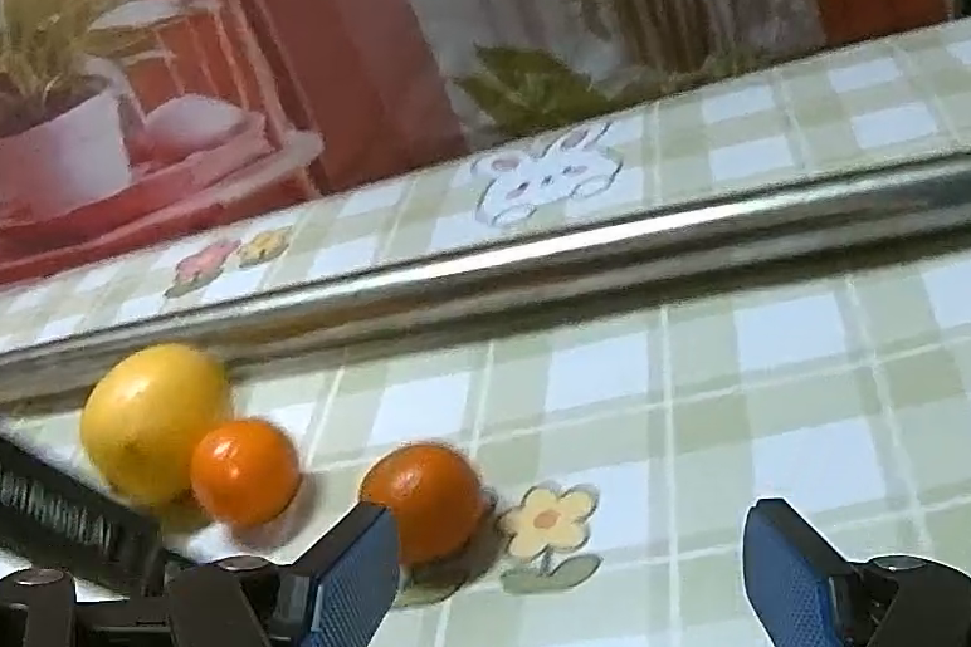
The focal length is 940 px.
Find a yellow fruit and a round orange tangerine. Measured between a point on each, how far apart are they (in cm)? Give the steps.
Yellow fruit: at (161, 398), depth ≈ 30.7 cm
Round orange tangerine: at (245, 461), depth ≈ 29.0 cm
Difference in the image plane ≈ 4.2 cm
Depth difference = 30.7 - 29.0 = 1.7 cm
Total distance = √(difference in the image plane² + depth difference²) = √(4.2² + 1.7²) = 4.5 cm
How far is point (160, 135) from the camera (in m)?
0.697
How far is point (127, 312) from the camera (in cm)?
47.8
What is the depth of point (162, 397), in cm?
30.7
